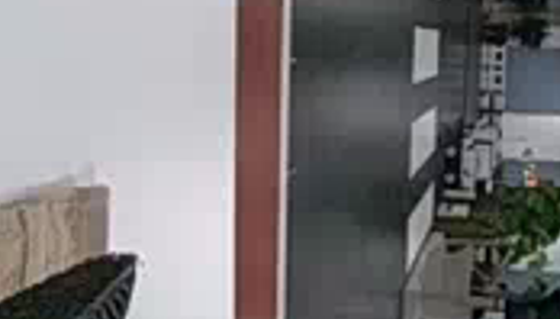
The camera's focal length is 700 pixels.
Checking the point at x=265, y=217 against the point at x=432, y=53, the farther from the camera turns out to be the point at x=432, y=53.
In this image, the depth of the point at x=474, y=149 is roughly 9.9 metres.
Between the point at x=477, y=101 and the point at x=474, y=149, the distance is 1.2 metres.
